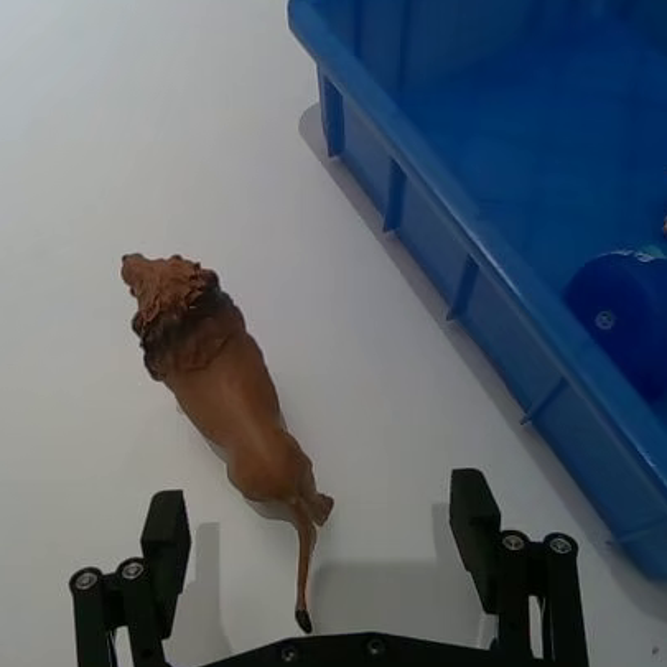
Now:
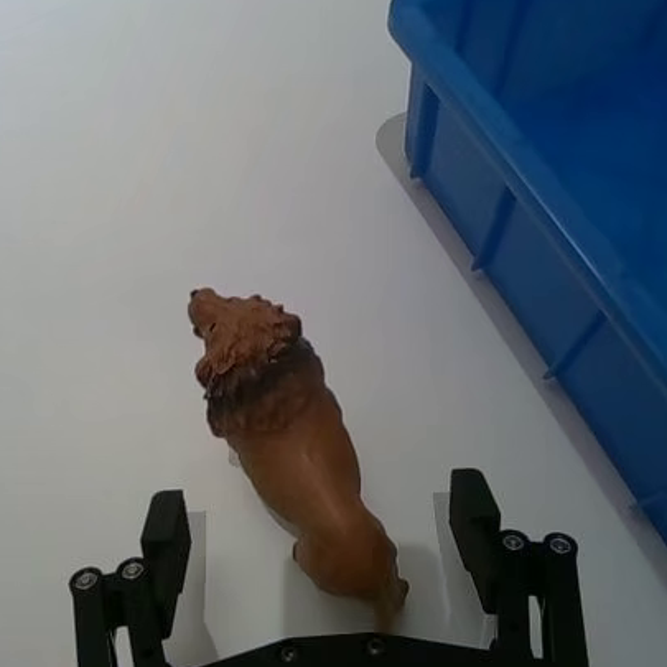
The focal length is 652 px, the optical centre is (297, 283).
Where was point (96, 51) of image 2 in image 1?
[42, 63]
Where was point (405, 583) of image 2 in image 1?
[328, 499]
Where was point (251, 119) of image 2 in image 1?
[186, 115]
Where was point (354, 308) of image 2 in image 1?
[283, 274]
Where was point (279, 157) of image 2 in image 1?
[212, 147]
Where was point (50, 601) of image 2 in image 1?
[27, 541]
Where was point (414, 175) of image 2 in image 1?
[332, 154]
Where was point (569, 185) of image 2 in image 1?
[466, 154]
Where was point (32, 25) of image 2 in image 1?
out of view
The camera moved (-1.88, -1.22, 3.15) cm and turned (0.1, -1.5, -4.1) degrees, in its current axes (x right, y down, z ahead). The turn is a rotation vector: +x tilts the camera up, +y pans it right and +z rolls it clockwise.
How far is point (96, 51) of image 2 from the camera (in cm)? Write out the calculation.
Same point in image 1: (42, 63)
Lens distortion: small
Without the rotation = (42, 63) rotated by (-0.1, 1.5, 4.1) degrees = (78, 49)
Parallax in x = 78 - 96 = -18 px
Pixels from centre = 78 - 297 = -219 px
Depth = (focal length * move right - pixels from centre * move ahead) / parallax = (652 * (-1.88) - (-219) * 3.15) / (-18) = (-1225.76 - (-689.85)) / (-18) = -535.91 / (-18) = 29.8 cm
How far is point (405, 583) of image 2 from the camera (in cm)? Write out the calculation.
Same point in image 1: (328, 499)
Lens distortion: small
Without the rotation = (328, 499) rotated by (-0.1, 1.5, 4.1) degrees = (330, 503)
Parallax in y = 503 - 583 = -80 px
Pixels from centre = 503 - 283 = 220 px
Depth = (focal length * move down - pixels from centre * move ahead) / parallax = (652 * (-1.22) - 220 * 3.15) / (-80) = (-795.44 - 693) / (-80) = -1488.44 / (-80) = 18.6 cm
